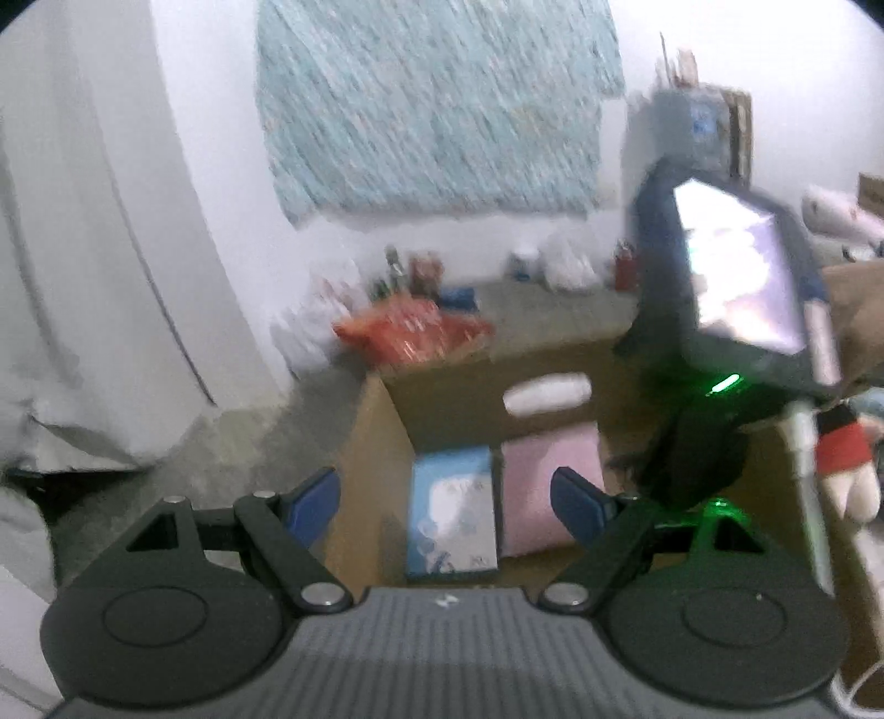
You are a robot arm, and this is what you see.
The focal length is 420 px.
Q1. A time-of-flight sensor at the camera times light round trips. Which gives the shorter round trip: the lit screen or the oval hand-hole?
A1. the lit screen

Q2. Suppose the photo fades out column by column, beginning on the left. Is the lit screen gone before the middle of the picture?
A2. no

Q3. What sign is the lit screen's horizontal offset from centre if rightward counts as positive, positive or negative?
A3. positive

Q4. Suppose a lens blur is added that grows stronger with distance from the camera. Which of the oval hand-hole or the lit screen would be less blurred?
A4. the lit screen

